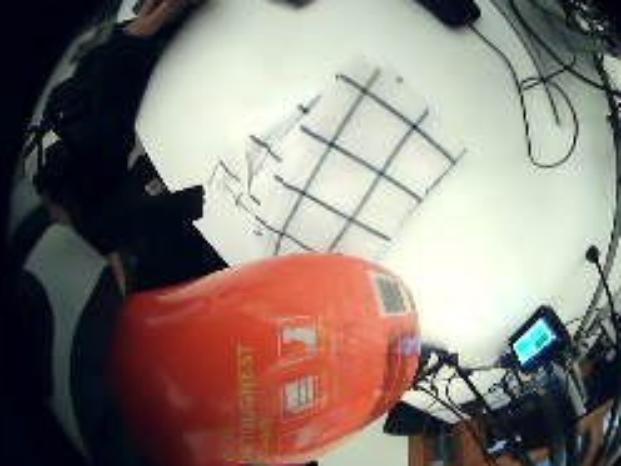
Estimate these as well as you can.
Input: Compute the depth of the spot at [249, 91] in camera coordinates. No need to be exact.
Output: Maybe 7in.
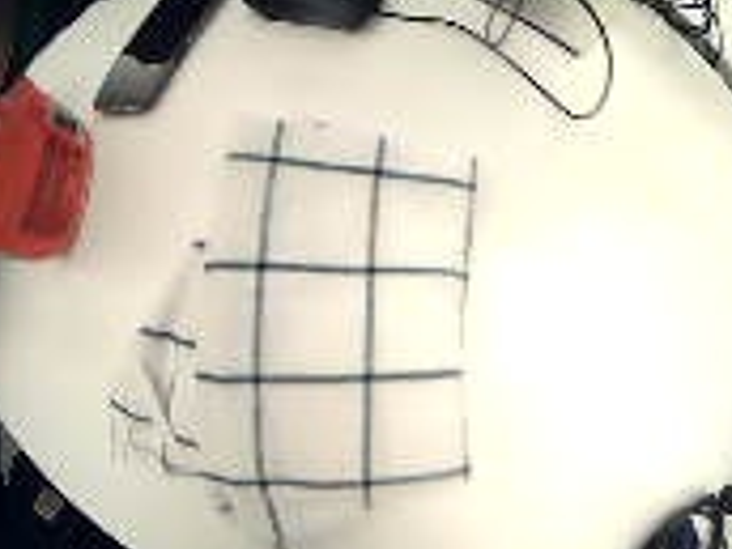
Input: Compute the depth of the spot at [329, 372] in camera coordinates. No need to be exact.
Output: Maybe 6in.
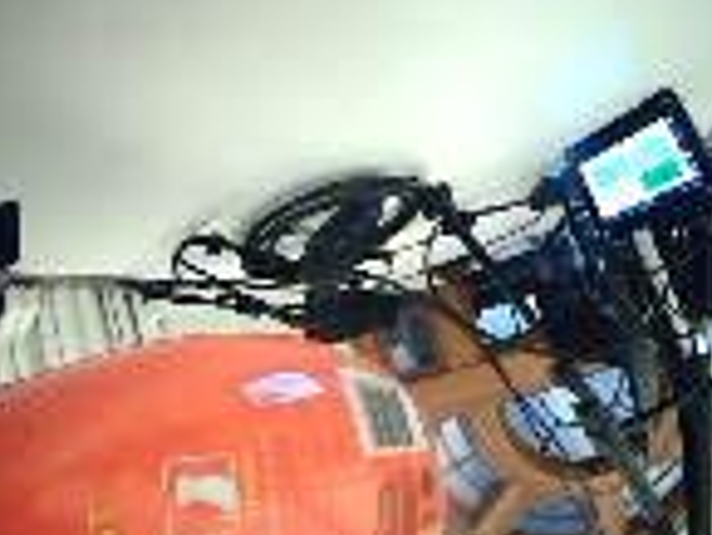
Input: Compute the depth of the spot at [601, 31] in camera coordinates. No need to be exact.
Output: Maybe 7in.
